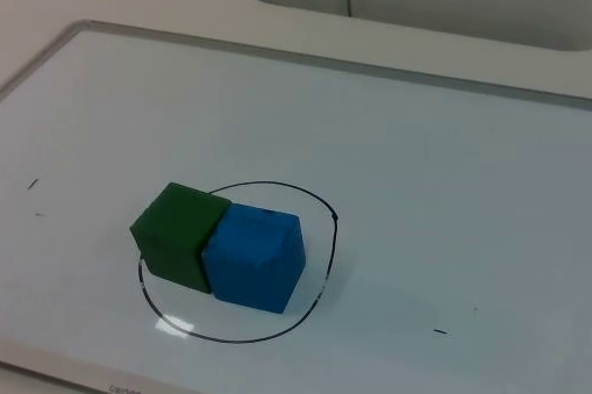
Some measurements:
Suppose the image were accidentally flipped horizontally. Would the green cube at pixel (172, 231) then show up to the left or right of the black drawn circle?
Right.
In image coordinates where x increases rightward, what sign, positive or negative, does the horizontal displacement from the green cube at pixel (172, 231) to the black drawn circle have?
Positive.
